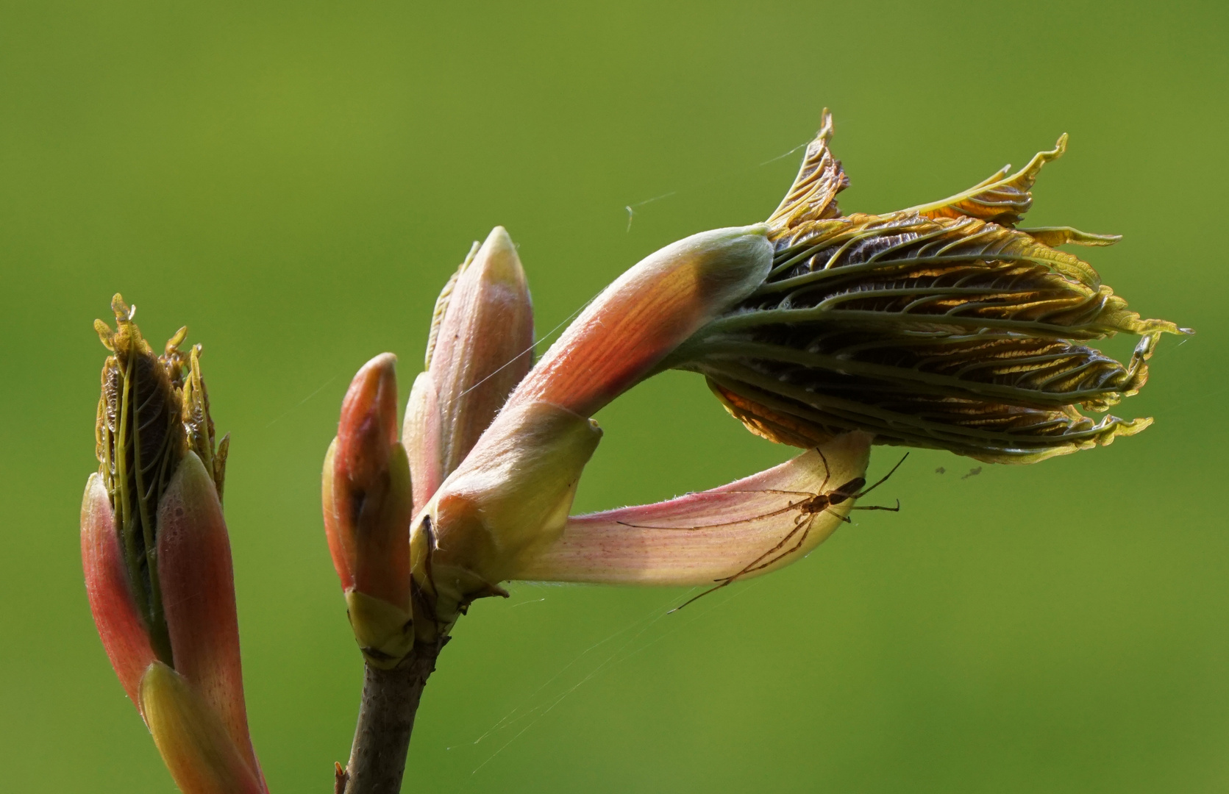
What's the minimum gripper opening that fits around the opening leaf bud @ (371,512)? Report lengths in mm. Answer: about 8 mm
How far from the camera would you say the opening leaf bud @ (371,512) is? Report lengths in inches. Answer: about 6.2 in
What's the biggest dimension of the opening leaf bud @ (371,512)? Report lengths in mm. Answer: about 28 mm
